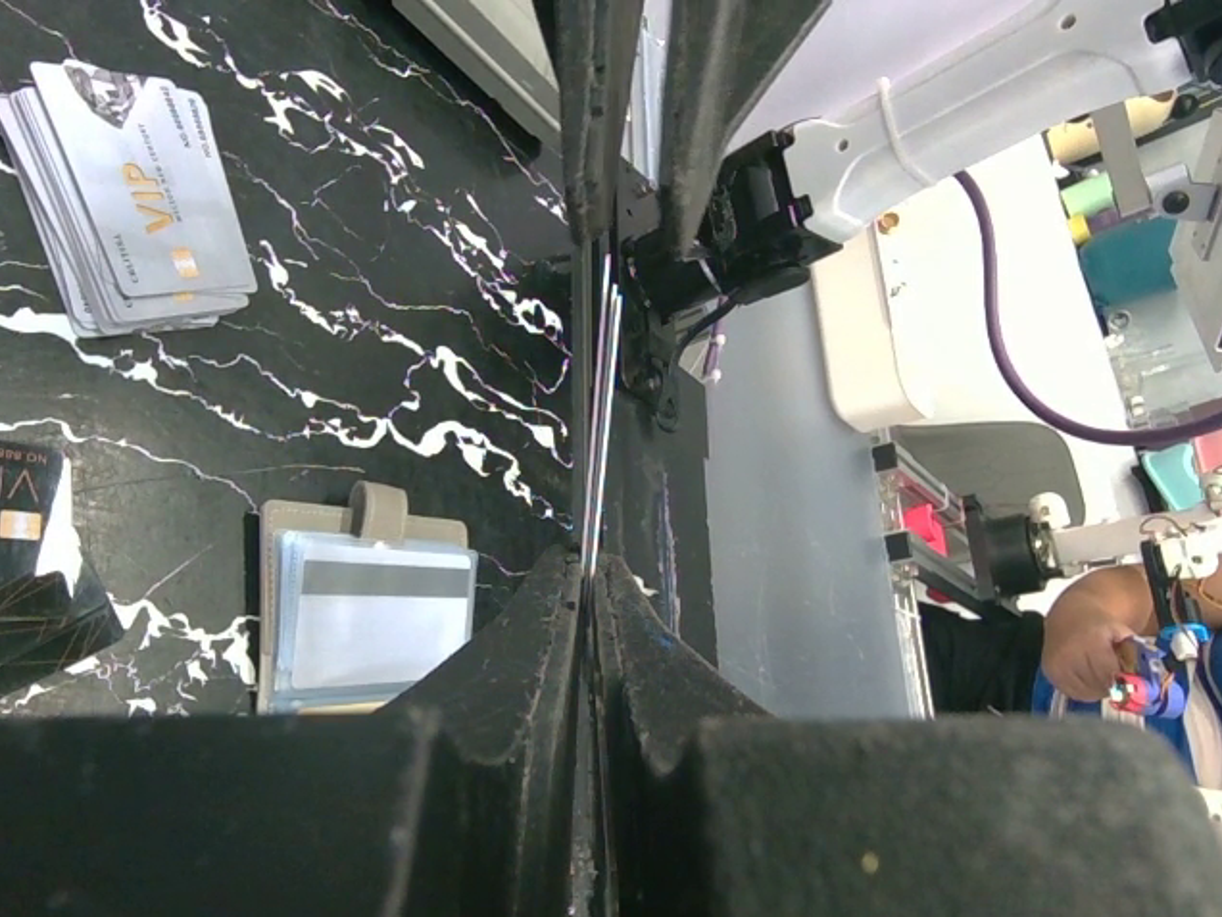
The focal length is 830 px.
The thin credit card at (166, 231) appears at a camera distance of 30.6 centimetres.
